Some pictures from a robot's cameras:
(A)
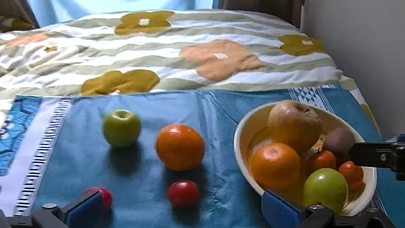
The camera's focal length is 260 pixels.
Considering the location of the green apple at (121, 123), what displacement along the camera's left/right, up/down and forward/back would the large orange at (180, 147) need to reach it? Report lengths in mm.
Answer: 74 to the left / 28 up / 28 forward
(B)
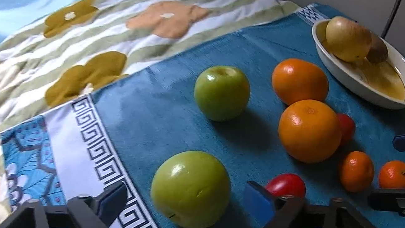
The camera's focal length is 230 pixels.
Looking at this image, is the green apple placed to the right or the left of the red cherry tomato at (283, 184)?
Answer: left
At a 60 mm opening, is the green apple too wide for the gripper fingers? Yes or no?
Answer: No
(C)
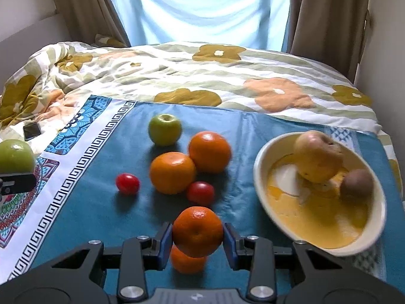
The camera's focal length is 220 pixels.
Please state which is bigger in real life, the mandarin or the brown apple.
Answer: brown apple
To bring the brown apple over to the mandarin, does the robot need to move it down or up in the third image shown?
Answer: down
